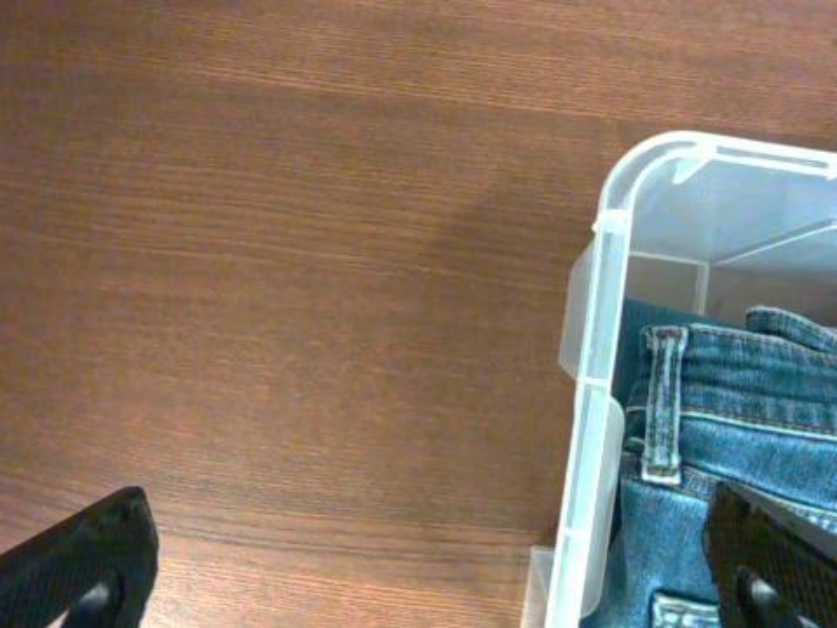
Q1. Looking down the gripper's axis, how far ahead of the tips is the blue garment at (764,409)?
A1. 4.2 in forward.

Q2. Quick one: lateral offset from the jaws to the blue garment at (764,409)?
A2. Should be 5.0 in right.

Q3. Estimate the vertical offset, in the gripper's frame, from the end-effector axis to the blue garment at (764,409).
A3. It's 2.2 in down.

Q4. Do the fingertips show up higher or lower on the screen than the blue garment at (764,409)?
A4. In the shot, the fingertips appear lower than the blue garment at (764,409).

